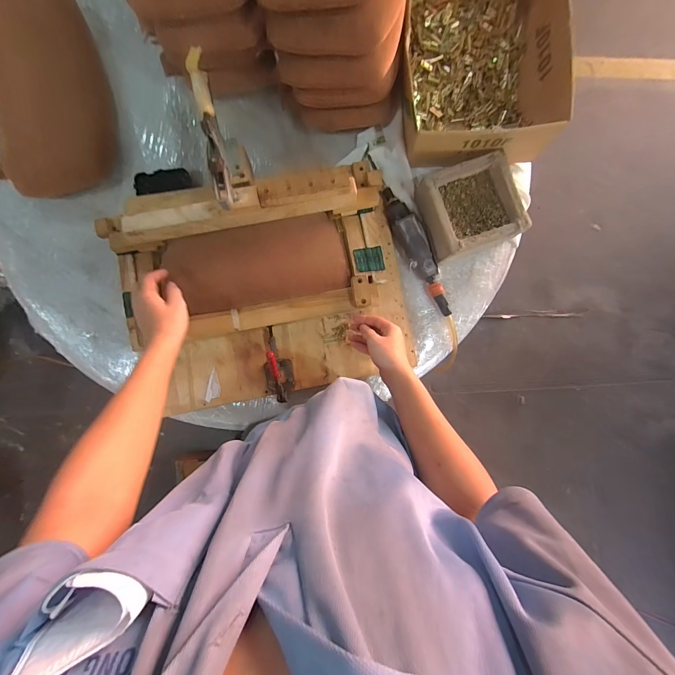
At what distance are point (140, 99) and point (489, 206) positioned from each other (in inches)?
30.20

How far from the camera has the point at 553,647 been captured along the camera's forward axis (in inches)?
5.88

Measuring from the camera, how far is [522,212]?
622 millimetres

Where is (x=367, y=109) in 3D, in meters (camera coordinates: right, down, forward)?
(0.058, -0.449, 0.630)

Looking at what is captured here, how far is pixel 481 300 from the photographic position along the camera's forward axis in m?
0.69

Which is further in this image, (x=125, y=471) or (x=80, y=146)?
(x=80, y=146)

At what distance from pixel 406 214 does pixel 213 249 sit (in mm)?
387

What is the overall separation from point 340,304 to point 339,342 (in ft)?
0.26

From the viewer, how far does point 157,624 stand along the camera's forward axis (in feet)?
0.54

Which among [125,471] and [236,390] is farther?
[236,390]

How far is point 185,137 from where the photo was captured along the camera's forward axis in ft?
2.21

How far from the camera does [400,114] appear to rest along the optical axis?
659 mm

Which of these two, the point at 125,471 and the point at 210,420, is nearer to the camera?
the point at 125,471

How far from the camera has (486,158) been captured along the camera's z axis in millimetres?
632

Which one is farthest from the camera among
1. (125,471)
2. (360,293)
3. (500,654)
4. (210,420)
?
(210,420)

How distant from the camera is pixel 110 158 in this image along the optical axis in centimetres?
67.5

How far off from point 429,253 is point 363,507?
21.37 inches

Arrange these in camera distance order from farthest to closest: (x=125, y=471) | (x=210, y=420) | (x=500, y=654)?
1. (x=210, y=420)
2. (x=125, y=471)
3. (x=500, y=654)

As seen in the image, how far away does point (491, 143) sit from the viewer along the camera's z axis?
61.2cm

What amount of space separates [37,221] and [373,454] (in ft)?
2.67

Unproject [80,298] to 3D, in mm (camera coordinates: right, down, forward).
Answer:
(-527, -79, 655)

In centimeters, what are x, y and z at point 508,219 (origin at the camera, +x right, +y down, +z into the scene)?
(34.5, -23.8, 64.5)

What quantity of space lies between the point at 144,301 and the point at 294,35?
0.48 m
